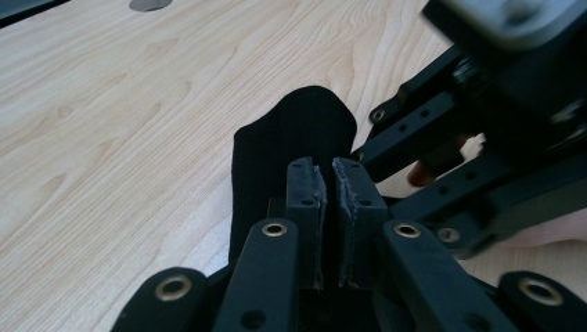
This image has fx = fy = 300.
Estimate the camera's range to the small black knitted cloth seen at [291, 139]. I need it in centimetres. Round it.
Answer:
10 cm.
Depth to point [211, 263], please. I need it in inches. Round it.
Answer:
6 in.
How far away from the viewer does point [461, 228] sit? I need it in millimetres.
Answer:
99 mm.
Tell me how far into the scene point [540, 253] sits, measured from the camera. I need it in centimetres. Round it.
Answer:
16 cm.
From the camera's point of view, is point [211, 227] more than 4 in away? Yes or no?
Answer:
Yes.
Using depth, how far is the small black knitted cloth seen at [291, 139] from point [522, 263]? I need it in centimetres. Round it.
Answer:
15 cm.
